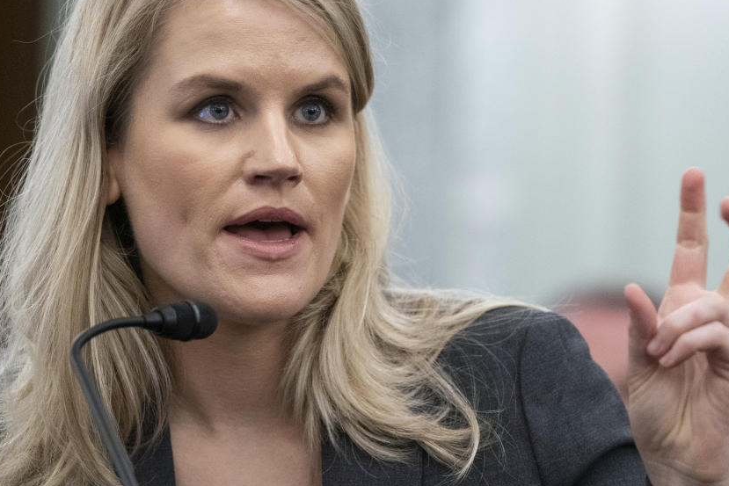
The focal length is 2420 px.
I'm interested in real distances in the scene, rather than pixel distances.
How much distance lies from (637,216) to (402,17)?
1050 mm

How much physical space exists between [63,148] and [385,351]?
1.86 feet

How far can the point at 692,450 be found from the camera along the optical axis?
3.20 metres

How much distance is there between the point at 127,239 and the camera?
3.75 metres

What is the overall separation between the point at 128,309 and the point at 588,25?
4151 millimetres

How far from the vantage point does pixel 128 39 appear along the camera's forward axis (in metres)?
3.39

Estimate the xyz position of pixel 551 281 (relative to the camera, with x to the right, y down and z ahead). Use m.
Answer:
(0.60, 0.12, 7.76)

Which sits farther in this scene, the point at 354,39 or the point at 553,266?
the point at 553,266

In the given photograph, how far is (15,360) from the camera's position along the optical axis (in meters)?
3.80

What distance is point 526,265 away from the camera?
779 centimetres

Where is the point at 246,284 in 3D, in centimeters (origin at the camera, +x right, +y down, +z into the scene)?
(-15, 5, 318)

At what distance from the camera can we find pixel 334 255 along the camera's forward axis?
3.56 meters

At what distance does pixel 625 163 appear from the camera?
7509 mm

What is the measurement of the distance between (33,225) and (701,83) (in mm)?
3922

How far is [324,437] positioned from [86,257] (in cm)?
45

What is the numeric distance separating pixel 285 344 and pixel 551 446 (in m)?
0.52

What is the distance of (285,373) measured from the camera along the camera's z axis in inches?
140

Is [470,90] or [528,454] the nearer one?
[528,454]

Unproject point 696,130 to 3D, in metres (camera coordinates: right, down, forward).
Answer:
(0.99, -0.34, 7.27)

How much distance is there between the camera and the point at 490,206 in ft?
25.8

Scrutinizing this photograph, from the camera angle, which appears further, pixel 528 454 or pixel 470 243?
pixel 470 243
